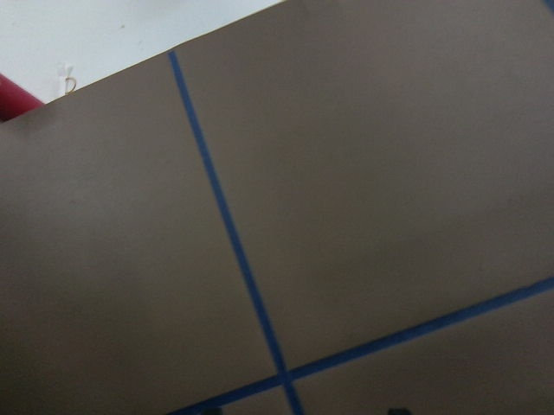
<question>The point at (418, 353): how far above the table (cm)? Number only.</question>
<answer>0.0</answer>
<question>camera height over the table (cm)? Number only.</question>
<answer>38.9</answer>
